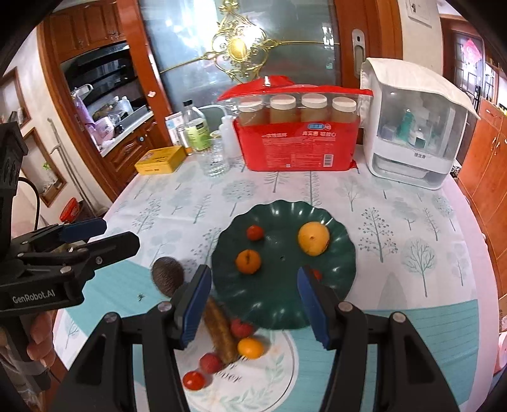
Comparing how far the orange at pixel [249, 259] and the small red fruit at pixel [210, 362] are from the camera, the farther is the orange.
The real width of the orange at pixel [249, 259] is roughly 0.039m.
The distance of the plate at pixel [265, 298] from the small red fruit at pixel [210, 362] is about 0.133m.
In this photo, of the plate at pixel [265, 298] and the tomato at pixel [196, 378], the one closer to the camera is the tomato.
